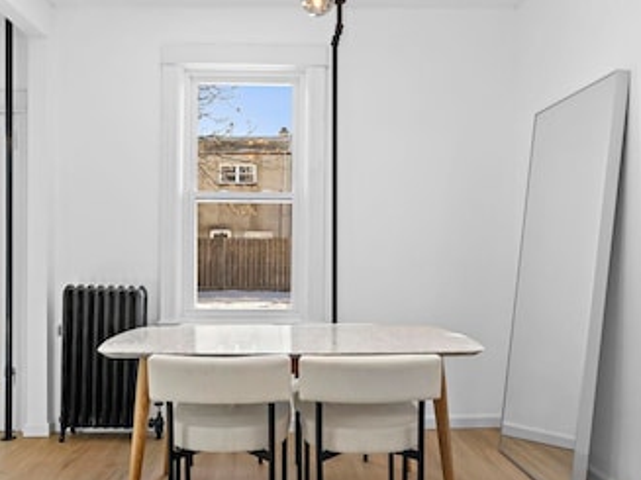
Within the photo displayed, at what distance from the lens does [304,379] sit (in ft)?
8.45

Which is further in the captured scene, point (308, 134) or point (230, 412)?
point (308, 134)

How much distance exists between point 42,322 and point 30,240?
53 cm

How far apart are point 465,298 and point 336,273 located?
2.89 feet

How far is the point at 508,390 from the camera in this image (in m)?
4.13

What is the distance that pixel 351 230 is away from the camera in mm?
4555

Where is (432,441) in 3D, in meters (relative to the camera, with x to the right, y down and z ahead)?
(0.67, 1.23, 4.15)

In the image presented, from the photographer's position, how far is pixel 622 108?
10.5 ft

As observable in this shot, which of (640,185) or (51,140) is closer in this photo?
(640,185)

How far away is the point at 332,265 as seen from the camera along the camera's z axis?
4527 mm

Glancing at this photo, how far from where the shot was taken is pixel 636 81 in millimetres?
3131

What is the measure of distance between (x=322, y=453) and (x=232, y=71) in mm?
2857

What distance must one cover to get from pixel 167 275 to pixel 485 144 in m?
2.27

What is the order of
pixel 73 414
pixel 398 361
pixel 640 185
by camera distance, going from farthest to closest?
1. pixel 73 414
2. pixel 640 185
3. pixel 398 361

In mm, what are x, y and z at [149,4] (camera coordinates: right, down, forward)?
(-1108, -1518, 4448)

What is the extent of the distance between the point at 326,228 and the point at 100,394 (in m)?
1.79

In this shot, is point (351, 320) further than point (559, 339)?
Yes

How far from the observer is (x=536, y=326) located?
12.7 ft

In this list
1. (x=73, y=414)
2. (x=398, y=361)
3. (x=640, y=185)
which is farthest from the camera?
(x=73, y=414)

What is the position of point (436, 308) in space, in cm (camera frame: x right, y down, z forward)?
(76, 46, 458)

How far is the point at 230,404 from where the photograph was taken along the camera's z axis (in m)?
2.63

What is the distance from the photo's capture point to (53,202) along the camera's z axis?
439cm

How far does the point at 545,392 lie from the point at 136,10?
3.44m
